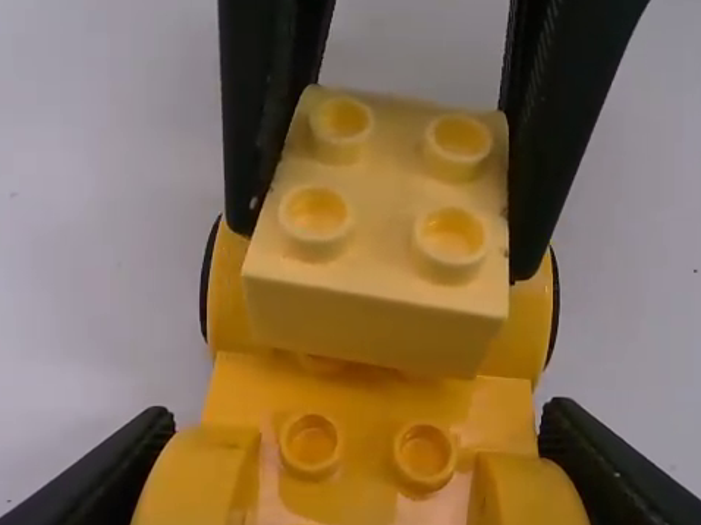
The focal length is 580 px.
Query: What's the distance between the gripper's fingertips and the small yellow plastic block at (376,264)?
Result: 3.8 cm
